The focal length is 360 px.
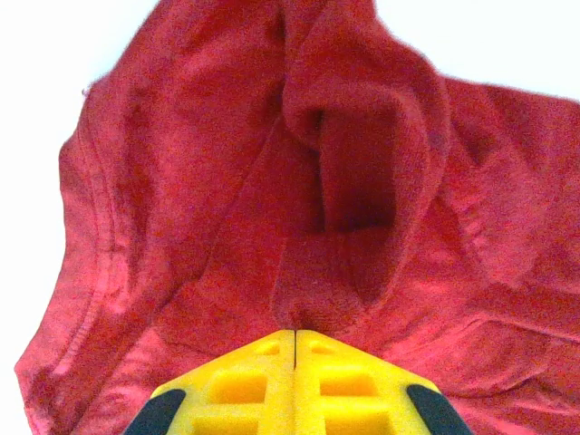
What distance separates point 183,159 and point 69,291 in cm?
9.6

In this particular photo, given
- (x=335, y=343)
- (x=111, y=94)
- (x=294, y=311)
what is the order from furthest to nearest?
(x=111, y=94)
(x=294, y=311)
(x=335, y=343)

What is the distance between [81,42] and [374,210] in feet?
0.53

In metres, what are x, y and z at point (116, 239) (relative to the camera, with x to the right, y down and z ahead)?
(-0.090, 0.012, 0.183)

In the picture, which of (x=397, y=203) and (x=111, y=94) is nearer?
(x=397, y=203)

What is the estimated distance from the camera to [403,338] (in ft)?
0.66

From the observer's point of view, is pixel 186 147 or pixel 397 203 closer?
pixel 397 203

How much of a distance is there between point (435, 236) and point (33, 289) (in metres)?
0.22

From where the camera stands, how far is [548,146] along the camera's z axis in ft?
0.58

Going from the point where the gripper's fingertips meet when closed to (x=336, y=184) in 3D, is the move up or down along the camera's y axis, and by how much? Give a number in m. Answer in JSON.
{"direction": "up", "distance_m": 0.049}

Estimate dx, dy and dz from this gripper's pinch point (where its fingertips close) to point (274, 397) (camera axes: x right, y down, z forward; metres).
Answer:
(-0.004, -0.004, -0.032)

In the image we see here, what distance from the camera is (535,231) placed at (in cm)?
18.7

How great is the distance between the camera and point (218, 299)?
0.633 ft

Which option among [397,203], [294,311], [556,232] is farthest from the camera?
[556,232]

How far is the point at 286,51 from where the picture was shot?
157 millimetres

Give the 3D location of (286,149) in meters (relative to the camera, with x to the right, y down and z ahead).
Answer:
(-0.002, -0.033, 0.175)

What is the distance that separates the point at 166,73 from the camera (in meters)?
0.17

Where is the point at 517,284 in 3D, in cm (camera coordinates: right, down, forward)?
(12.5, 3.7, 19.5)

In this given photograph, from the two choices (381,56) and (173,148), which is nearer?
(381,56)

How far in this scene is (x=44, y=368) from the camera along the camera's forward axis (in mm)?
200

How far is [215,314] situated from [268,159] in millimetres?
90

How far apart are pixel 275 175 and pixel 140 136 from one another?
70mm

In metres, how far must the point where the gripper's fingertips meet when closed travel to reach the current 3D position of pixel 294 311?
0.02

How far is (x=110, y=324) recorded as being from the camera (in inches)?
7.89

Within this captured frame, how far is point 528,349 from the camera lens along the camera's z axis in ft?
0.68

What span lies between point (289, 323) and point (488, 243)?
130 millimetres

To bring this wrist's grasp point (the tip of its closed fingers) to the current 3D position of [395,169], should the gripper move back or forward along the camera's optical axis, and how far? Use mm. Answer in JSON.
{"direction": "forward", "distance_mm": 44}
